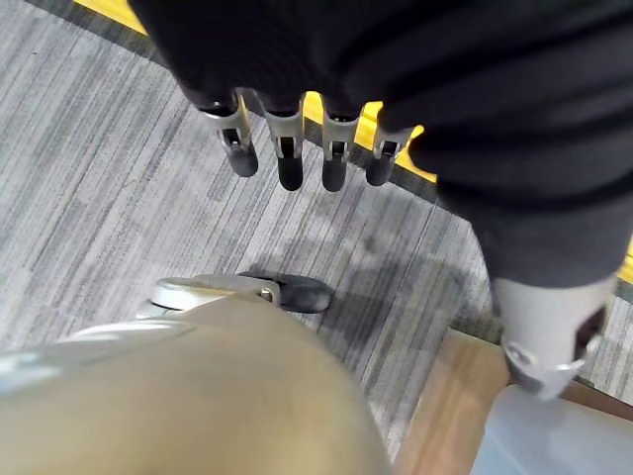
Verify: the spot at pixel (99,274) has smaller depth from the camera than the spot at pixel (291,123).
1: No 2: Yes
1
Compute the depth of the spot at pixel (329,285) in camera coordinates.
1: 349 cm 2: 190 cm 3: 104 cm 4: 56 cm
4
How far off is the spot at pixel (234,395) from whoever took this picture?
1: 7 cm 2: 11 cm
2
Estimate the camera's range to the spot at pixel (48,332).
1: 27 cm 2: 52 cm
2
Tell me the distance from the viewpoint to the spot at pixel (372,234).
1: 105 cm 2: 58 cm
2
What distance is the spot at pixel (30,26) from the camera at?
1: 32 cm 2: 52 cm
2
